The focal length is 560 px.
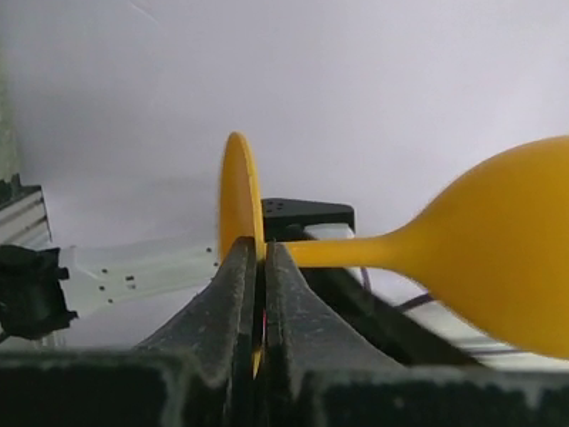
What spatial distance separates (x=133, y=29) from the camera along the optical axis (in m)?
0.789

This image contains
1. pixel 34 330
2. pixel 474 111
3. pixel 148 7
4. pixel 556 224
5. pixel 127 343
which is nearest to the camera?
pixel 556 224

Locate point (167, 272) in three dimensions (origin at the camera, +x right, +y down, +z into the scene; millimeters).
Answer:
(-122, 61, 581)

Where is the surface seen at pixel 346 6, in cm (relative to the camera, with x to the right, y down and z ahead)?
(8.9, -29.9, 78.9)

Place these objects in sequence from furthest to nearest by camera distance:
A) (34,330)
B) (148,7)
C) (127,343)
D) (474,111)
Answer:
(127,343) > (474,111) > (148,7) > (34,330)

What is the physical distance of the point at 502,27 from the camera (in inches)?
31.67

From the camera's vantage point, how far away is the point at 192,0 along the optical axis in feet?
2.558

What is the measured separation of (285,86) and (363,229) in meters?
0.257

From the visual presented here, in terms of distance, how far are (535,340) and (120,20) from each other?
0.754 m

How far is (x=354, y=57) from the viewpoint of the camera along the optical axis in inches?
31.92

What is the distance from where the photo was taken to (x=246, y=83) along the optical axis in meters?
0.816

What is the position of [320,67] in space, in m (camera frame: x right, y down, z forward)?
(0.053, -0.216, 0.813)

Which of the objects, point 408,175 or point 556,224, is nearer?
point 556,224

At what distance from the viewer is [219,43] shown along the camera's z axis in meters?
0.798

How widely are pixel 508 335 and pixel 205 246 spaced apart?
1.431ft

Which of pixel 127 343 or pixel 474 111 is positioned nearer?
pixel 474 111

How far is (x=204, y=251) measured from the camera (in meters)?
0.589

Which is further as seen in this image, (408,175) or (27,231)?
(408,175)

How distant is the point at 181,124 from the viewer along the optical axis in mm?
831

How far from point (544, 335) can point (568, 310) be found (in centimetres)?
1.2

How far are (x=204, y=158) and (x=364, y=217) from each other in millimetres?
267

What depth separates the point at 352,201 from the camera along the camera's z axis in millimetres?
875

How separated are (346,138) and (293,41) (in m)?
0.165
